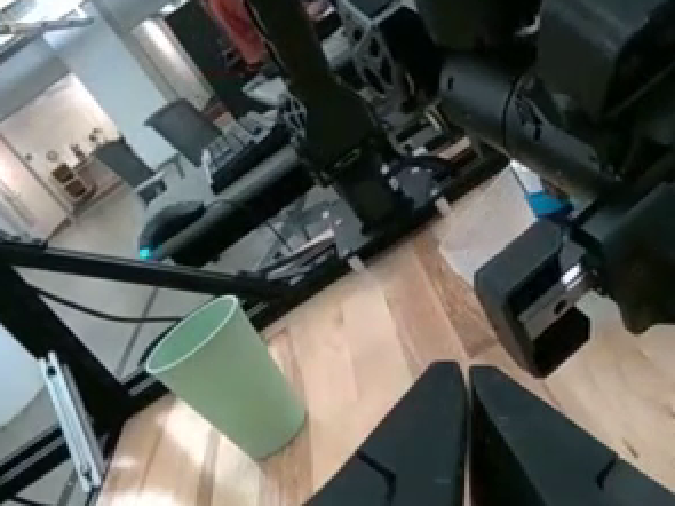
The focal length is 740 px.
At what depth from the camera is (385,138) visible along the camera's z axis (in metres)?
0.772

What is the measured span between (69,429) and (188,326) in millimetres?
249

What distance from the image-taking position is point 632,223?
0.238m

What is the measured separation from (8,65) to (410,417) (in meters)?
5.101

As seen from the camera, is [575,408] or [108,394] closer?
[575,408]

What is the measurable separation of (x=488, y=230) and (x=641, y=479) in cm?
59.9

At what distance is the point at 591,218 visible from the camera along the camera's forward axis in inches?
9.84

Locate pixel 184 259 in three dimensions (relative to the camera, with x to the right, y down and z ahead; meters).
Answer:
(-0.228, 0.011, 1.143)

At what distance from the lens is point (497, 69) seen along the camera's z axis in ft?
0.993

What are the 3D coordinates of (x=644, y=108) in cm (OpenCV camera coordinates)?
(10.4, -4.9, 24.5)

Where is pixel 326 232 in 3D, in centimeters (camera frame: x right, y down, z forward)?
(-1.2, -2.5, 92.0)

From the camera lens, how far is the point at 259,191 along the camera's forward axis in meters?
1.127

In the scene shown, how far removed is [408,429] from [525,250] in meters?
0.184

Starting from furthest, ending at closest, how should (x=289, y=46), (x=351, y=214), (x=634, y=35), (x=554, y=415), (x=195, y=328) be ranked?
(x=351, y=214), (x=289, y=46), (x=195, y=328), (x=634, y=35), (x=554, y=415)

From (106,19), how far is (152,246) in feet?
13.202

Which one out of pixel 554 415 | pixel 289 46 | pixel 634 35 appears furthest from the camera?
pixel 289 46

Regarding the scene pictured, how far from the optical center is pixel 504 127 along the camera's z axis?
302 millimetres

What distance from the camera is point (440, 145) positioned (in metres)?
0.847

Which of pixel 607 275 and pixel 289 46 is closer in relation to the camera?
pixel 607 275

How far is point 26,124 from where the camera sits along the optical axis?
472.5 centimetres

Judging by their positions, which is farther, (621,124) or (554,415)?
(621,124)

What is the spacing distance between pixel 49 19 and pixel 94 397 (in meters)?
4.391

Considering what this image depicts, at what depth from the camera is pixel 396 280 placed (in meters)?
0.691
